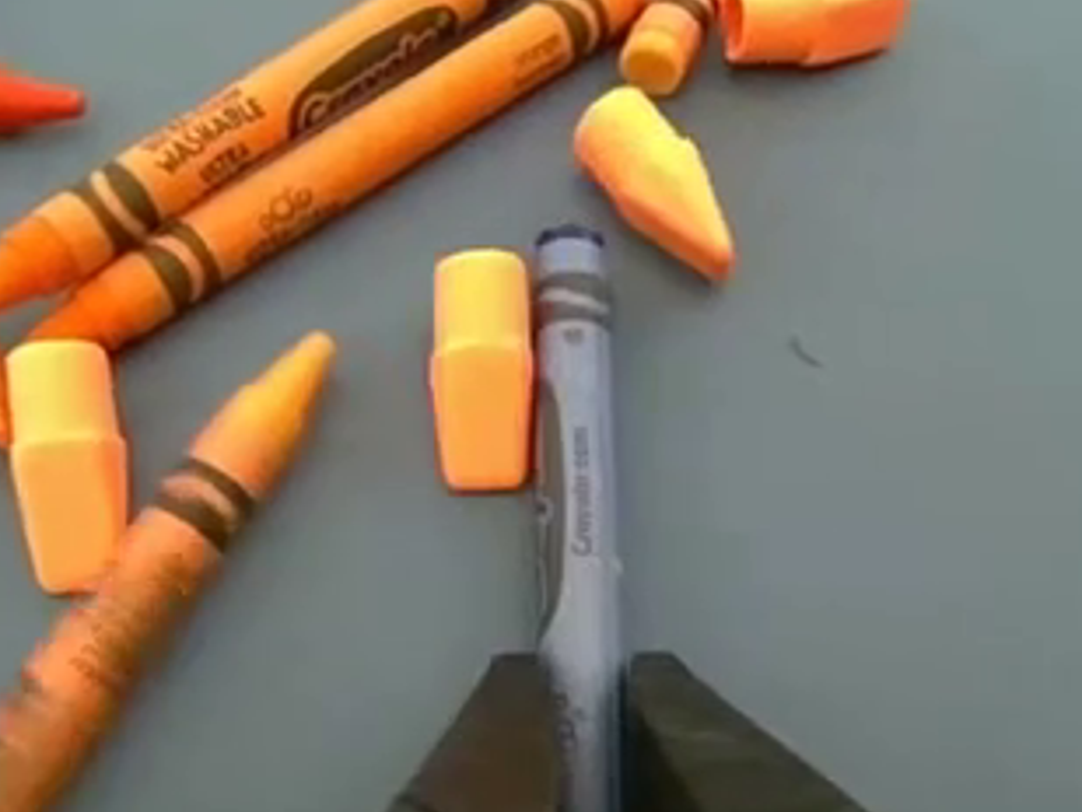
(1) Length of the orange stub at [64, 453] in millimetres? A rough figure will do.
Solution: 25 mm
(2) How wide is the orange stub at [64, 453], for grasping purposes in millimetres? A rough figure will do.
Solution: 11 mm
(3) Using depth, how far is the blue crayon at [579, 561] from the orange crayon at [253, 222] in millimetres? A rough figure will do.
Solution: 54 mm
